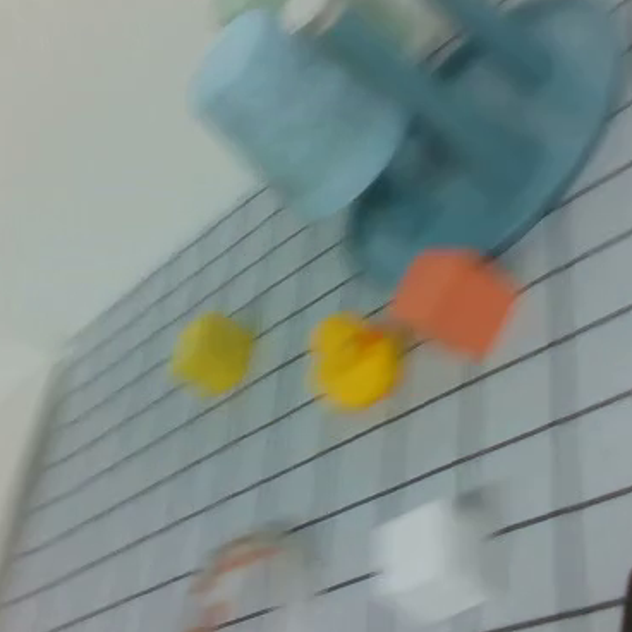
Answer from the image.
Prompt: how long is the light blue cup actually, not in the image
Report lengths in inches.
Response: 4.0 inches.

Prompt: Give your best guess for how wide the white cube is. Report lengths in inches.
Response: Somewhere near 1.9 inches.

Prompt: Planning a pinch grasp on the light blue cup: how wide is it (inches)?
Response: Approximately 2.5 inches.

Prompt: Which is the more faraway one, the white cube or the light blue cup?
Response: The light blue cup, I'd say.

